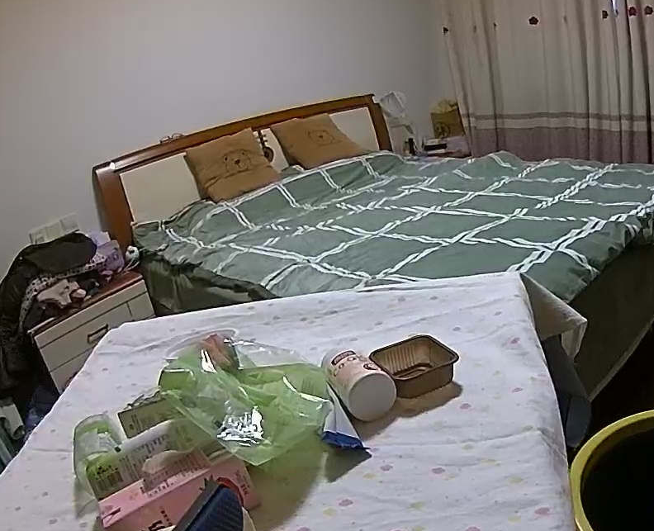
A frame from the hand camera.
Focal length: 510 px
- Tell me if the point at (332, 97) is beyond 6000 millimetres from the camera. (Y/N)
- N
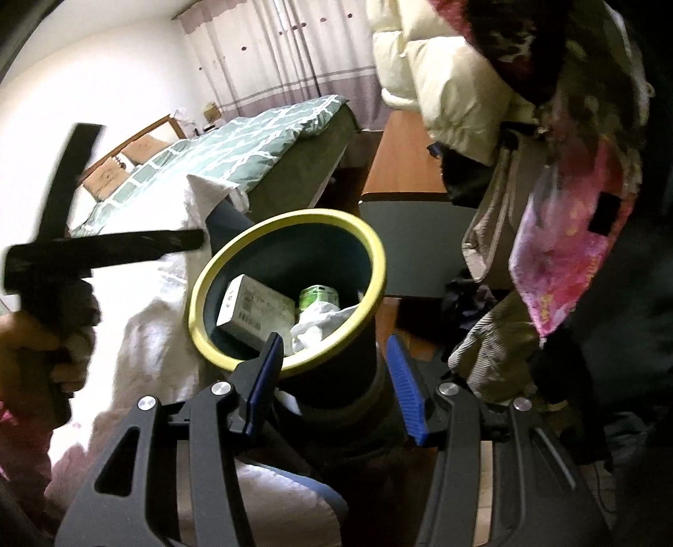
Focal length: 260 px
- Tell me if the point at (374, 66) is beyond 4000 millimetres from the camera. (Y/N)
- N
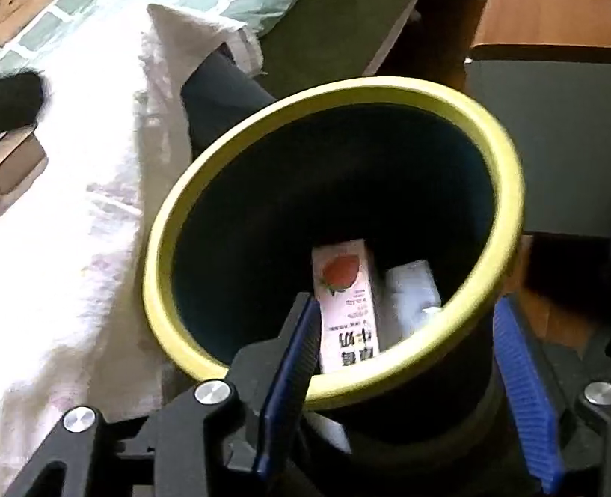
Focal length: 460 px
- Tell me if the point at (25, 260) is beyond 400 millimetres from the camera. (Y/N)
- N
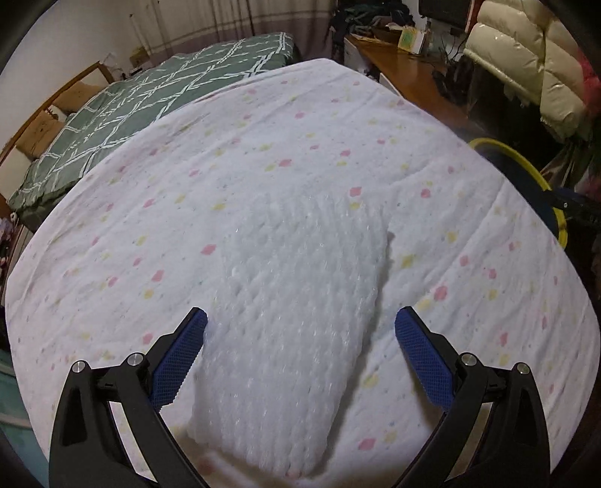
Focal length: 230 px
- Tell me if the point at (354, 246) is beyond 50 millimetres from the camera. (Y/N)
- Y
